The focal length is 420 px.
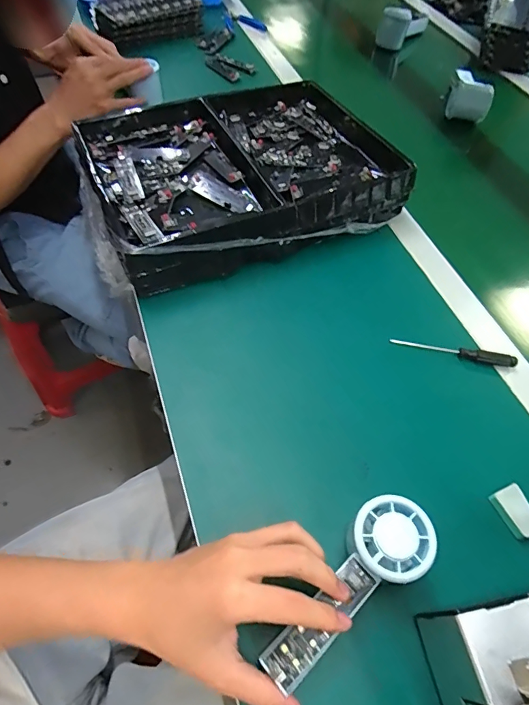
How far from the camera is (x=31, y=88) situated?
747 mm

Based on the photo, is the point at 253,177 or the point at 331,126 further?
the point at 331,126

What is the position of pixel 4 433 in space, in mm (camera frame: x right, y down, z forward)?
(-695, 216, 1135)

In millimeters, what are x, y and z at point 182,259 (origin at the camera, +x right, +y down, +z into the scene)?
(-89, -101, 459)

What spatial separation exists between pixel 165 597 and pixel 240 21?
1.128 metres

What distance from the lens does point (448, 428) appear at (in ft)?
1.404

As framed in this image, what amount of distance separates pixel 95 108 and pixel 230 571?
0.678 meters

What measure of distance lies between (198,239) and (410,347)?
0.262 metres

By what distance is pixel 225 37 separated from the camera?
893 mm

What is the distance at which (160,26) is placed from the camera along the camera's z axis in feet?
2.758

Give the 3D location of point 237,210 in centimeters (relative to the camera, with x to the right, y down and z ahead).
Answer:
(-3.3, -17.3, 51.5)

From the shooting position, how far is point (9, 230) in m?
0.722

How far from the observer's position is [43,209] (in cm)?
83.6

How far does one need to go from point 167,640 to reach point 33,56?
853 millimetres

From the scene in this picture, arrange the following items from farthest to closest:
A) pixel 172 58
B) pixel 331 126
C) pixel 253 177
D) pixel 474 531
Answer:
pixel 172 58 > pixel 331 126 > pixel 253 177 > pixel 474 531

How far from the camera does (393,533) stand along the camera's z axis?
306 mm

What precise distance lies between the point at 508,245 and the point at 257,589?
1758 mm

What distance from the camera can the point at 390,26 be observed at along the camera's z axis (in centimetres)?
88.1

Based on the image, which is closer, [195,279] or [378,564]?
[378,564]

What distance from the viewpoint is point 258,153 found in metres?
0.589

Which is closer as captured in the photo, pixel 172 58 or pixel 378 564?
pixel 378 564

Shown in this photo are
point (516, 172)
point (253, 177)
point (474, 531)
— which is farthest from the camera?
point (516, 172)

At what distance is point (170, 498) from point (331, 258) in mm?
389
